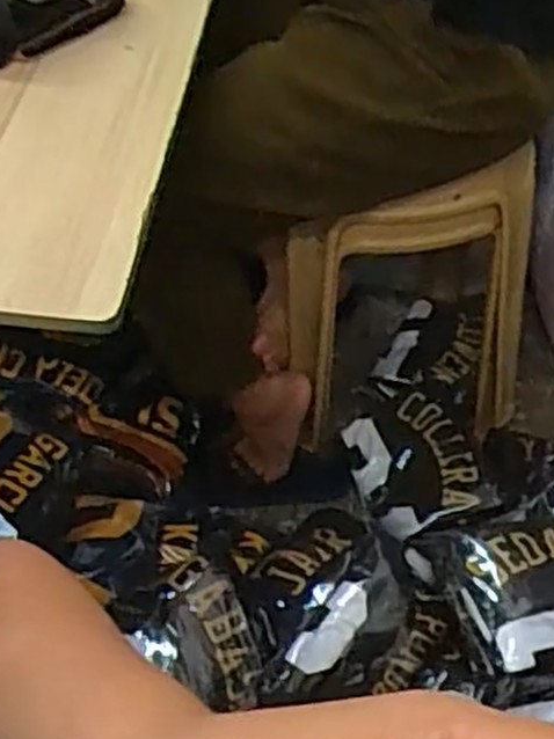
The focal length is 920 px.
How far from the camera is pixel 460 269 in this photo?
5.057 ft

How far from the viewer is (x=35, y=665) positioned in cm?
29.4

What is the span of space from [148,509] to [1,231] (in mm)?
627

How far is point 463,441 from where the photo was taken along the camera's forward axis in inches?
48.24

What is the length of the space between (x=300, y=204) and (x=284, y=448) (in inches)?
13.40

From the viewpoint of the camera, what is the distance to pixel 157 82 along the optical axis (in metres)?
0.798

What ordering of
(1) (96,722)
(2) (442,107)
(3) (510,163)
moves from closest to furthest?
(1) (96,722), (2) (442,107), (3) (510,163)

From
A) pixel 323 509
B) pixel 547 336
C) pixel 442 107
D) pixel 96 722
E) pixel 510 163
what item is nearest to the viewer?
pixel 96 722

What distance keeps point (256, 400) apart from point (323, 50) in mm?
436

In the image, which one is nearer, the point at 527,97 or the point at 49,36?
the point at 49,36

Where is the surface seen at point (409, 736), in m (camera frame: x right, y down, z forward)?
(0.029, 0.079, 0.191)

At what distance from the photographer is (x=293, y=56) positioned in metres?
0.959

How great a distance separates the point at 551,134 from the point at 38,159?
878 mm

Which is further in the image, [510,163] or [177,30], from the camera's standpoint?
[510,163]

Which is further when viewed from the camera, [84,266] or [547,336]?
[547,336]

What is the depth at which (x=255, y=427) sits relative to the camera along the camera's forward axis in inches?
47.41

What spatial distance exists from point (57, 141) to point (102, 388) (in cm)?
61.2

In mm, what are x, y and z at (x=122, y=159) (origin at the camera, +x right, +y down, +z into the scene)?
(-120, -162, 739)

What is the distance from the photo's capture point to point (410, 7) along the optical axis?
0.910 m

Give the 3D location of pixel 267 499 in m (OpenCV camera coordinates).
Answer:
(-0.014, 0.187, 1.297)

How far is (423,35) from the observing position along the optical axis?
893 mm

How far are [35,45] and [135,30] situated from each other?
3.74 inches

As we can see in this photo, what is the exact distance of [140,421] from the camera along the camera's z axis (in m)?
1.333
